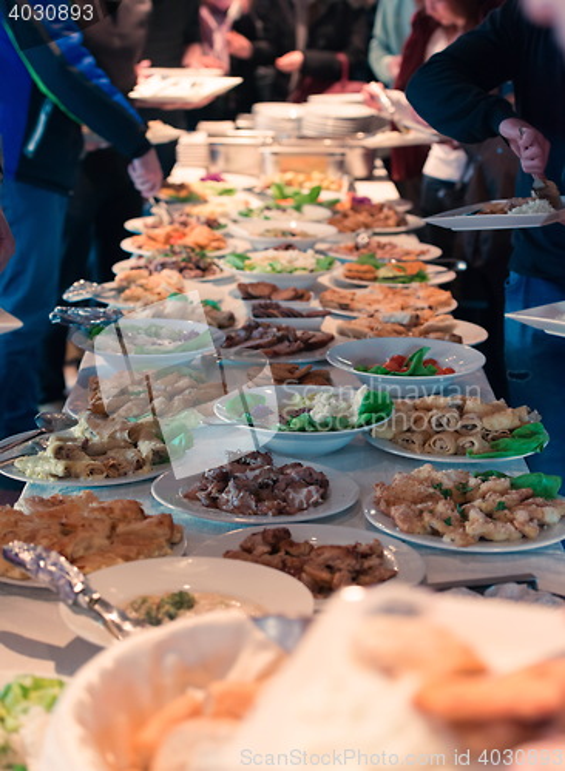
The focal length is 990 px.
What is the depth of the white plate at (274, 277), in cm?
275.2
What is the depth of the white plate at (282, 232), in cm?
331.4
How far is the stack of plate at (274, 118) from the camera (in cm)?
503.5
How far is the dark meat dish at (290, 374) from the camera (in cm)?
195.4
